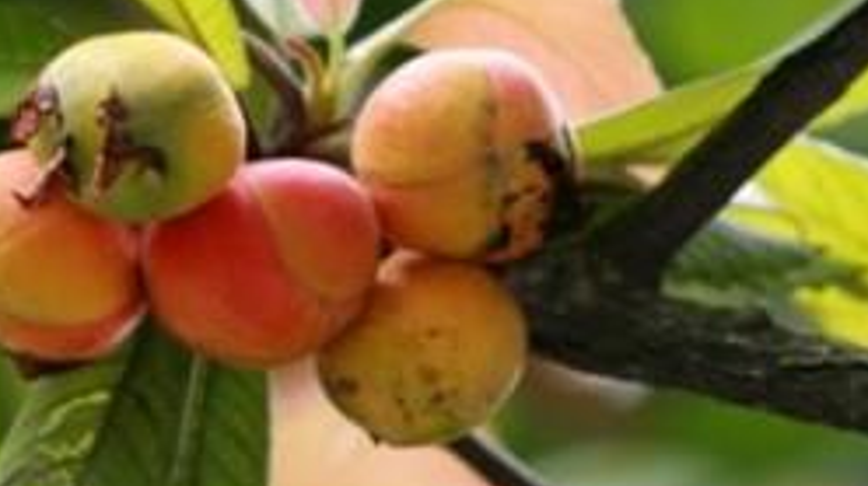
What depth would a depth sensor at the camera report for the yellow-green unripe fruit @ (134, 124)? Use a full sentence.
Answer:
The yellow-green unripe fruit @ (134, 124) has a depth from the camera of 0.722 metres.
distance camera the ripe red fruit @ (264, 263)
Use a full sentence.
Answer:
Looking through the camera, the ripe red fruit @ (264, 263) is about 0.735 metres away.
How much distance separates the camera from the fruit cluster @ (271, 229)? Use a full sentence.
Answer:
The fruit cluster @ (271, 229) lies at roughly 0.736 metres from the camera.
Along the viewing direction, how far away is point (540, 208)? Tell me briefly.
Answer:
The camera's distance to point (540, 208) comes out to 0.751 metres.
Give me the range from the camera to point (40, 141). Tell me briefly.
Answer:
The z-distance from the camera to point (40, 141) is 0.732 metres.
